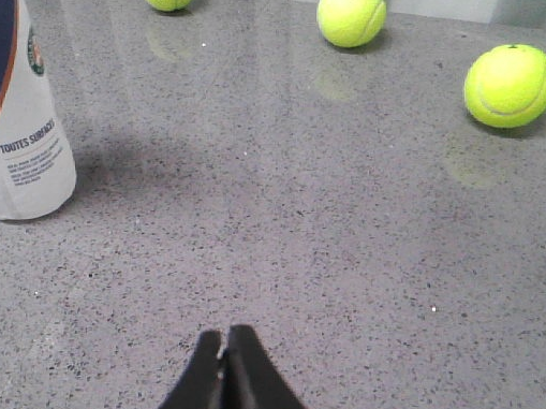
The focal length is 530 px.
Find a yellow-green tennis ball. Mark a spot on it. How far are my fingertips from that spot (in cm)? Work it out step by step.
Where the fingertips would meet: pixel (239, 368), depth ~ 11.7 cm
Yellow-green tennis ball: pixel (352, 8), depth ~ 50.8 cm
Ahead = object depth - fingertip depth = 50.8 - 11.7 = 39.1 cm
Right of the fingertips ~ 11.8 cm
Down from the fingertips ~ -23.8 cm
Total distance = sqrt(ahead**2 + right**2 + down**2) = sqrt(39.1**2 + 11.8**2 + (-23.8)**2) = 47.3 cm
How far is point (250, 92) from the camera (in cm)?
49.6
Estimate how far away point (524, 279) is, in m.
0.336
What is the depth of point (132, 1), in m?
0.638
